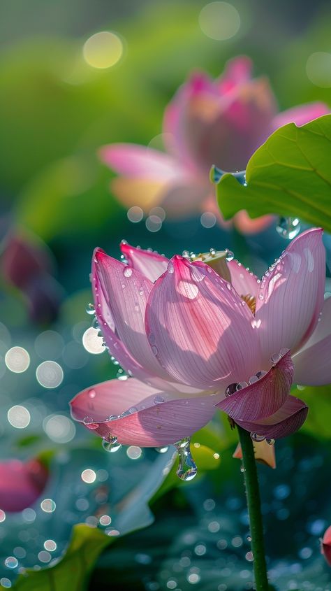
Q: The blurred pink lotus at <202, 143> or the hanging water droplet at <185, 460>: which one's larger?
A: The blurred pink lotus, by longest dimension.
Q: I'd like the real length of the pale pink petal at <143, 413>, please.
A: It comes to about 6.9cm.
